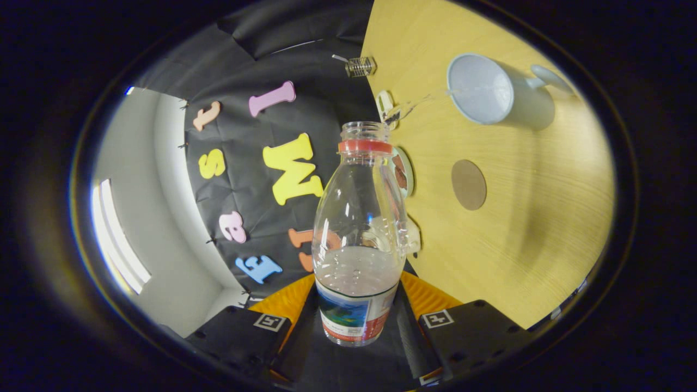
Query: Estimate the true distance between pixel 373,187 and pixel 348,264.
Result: 5.3 centimeters
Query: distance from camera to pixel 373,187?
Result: 9.9 centimeters
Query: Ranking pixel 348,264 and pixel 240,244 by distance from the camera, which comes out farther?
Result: pixel 240,244
